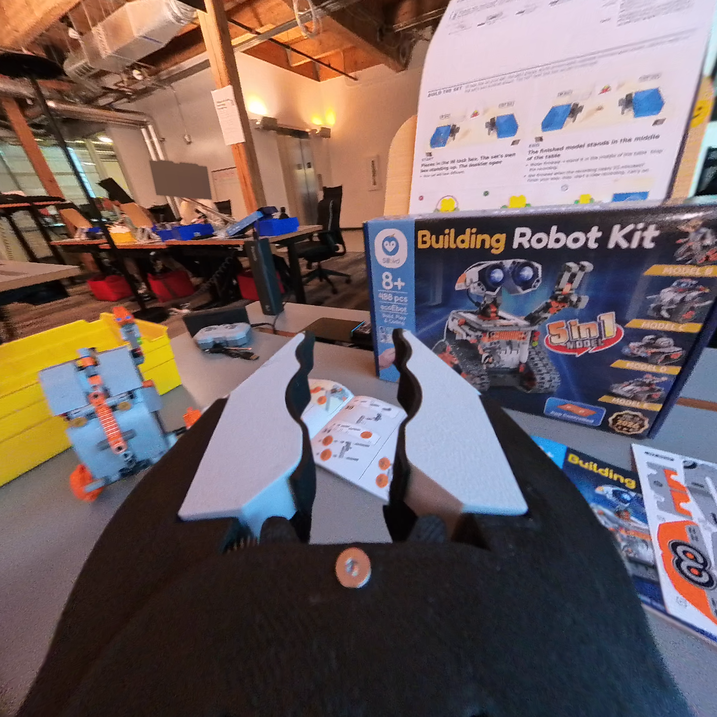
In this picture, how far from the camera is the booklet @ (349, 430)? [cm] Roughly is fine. 36cm
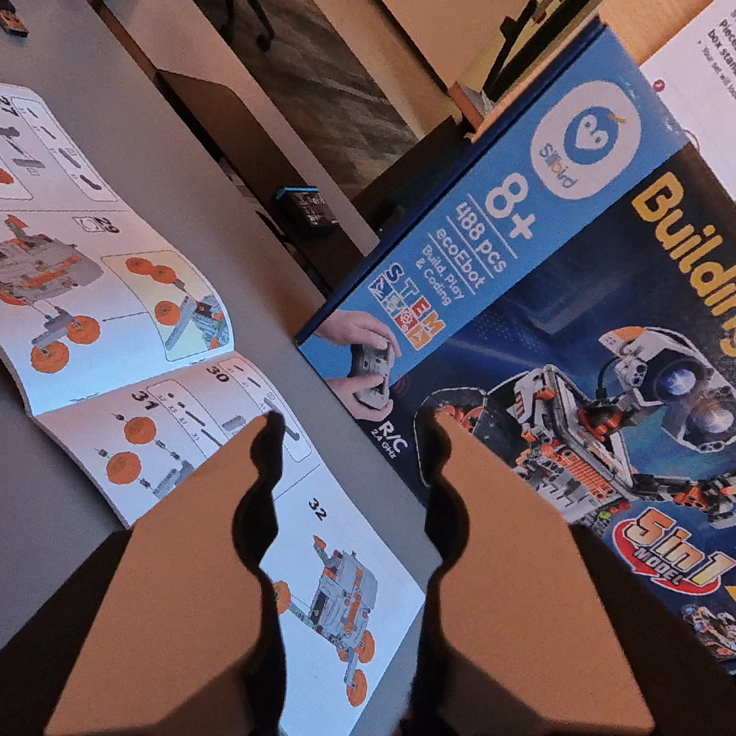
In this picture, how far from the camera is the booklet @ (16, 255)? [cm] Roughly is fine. 24cm
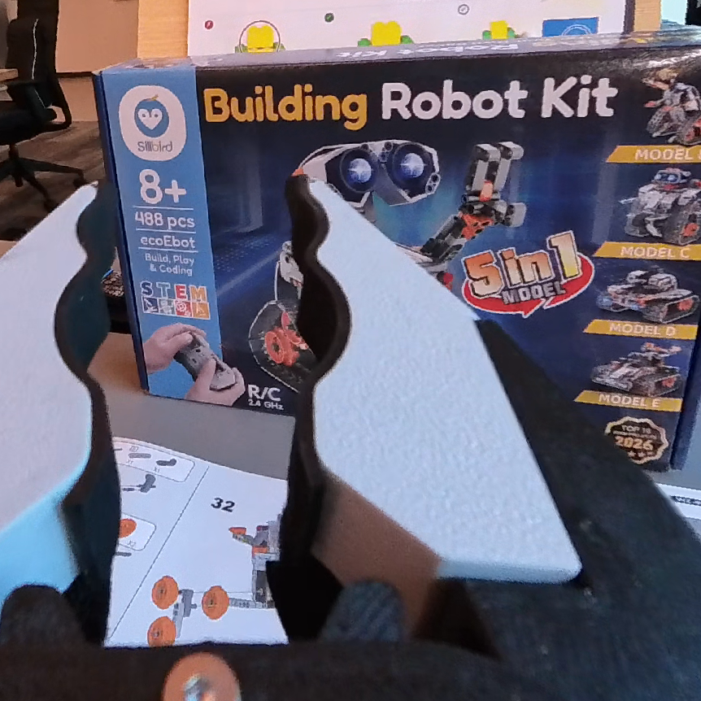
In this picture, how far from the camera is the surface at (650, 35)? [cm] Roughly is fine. 32cm
